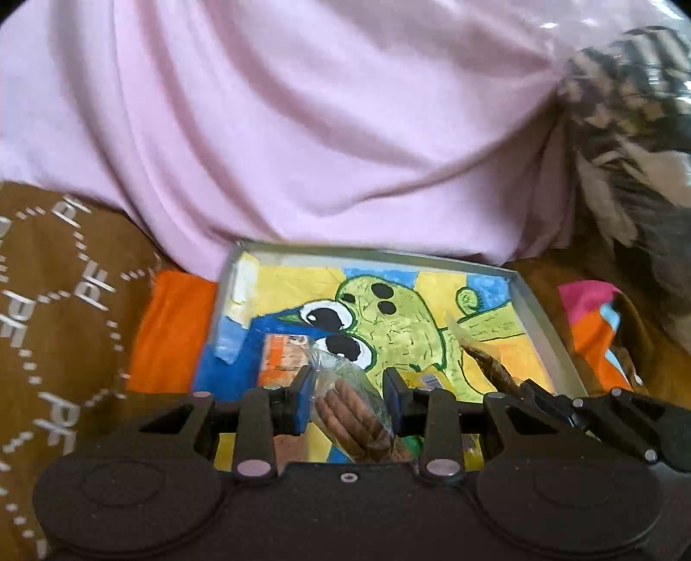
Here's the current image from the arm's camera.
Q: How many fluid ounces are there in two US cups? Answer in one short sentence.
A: Two US cups hold 16 US fluid ounces.
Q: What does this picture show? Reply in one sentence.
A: A black gripper is held over a grey-edged tray with a colourful painted cartoon creature on it and a few packets inside, surrounded by pink and brown patterned fabric.
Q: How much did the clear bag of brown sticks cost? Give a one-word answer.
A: Unknown
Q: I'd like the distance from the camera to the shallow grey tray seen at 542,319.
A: 335 millimeters
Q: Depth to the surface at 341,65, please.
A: 266 millimeters
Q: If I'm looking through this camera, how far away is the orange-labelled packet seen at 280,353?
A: 230 millimeters
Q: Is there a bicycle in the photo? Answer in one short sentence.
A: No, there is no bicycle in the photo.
